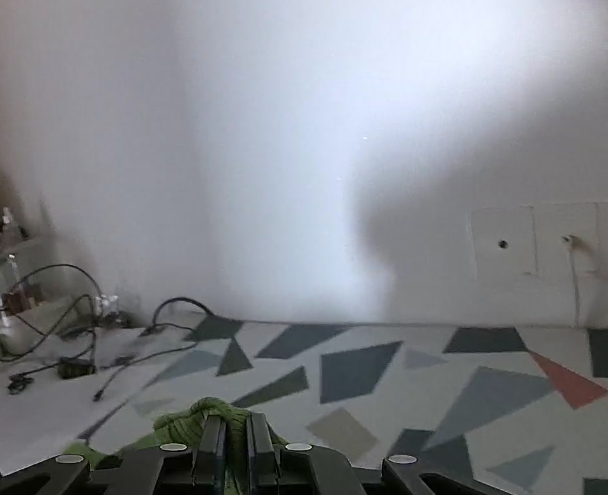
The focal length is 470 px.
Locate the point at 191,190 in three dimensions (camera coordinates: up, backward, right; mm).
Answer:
(99, -796, -188)

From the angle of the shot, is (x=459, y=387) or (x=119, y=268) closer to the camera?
(x=459, y=387)

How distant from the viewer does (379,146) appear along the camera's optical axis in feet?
2.046

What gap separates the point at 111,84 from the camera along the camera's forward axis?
0.817 meters

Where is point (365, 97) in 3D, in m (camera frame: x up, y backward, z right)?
(0.199, -0.612, 0.085)

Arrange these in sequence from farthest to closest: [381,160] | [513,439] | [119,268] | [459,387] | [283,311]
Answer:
[119,268] > [283,311] > [381,160] > [459,387] > [513,439]

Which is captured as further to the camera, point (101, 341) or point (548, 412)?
point (101, 341)

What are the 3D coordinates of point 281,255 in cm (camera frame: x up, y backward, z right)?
(-1.2, -74.8, -3.4)

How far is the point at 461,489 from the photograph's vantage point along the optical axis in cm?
7.5

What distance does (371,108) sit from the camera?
0.613 metres

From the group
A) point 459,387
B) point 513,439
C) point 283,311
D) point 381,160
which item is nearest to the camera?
point 513,439

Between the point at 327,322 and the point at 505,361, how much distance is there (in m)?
0.304

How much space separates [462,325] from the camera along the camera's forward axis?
62.7cm

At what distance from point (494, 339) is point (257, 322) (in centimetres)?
40.1

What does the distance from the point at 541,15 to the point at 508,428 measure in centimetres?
45.3

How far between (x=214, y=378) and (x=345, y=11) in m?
0.528

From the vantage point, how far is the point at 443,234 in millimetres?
613

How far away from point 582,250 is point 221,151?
54.7cm

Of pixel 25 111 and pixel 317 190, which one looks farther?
pixel 25 111

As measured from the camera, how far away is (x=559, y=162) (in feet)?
1.682

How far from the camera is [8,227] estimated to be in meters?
0.980

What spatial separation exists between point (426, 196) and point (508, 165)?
11.7 centimetres

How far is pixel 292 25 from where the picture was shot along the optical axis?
0.626 metres
